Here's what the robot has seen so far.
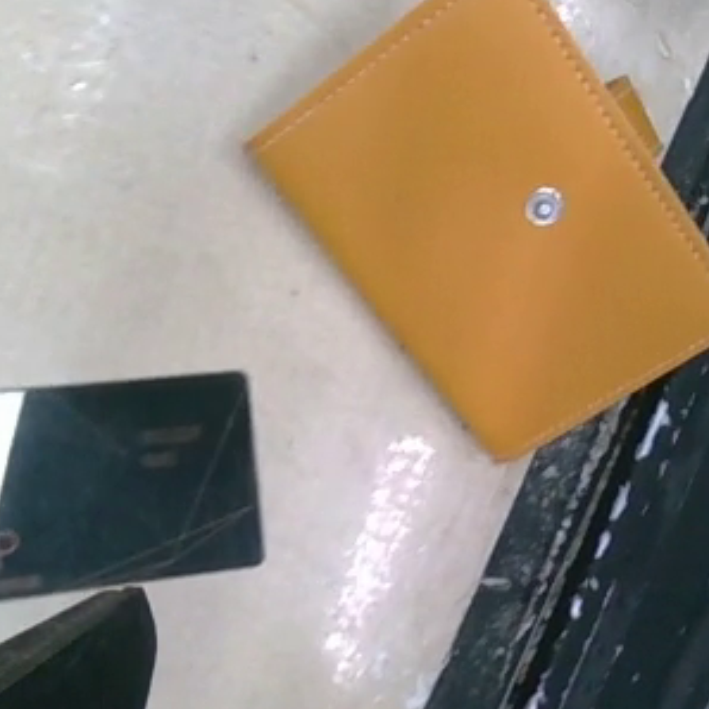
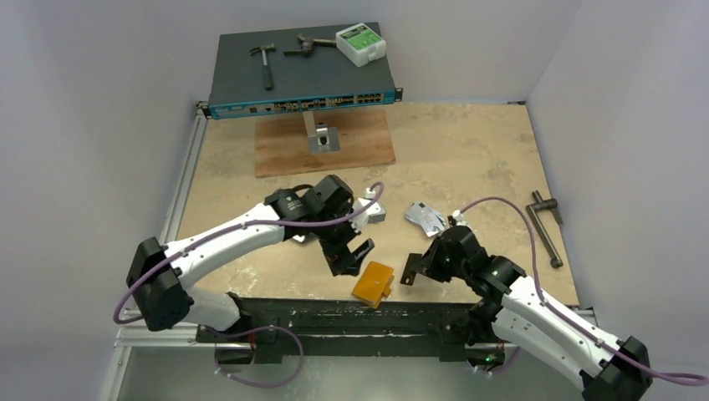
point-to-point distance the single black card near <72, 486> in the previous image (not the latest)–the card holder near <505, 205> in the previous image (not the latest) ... 12.8cm
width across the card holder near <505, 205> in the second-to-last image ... 10.2cm
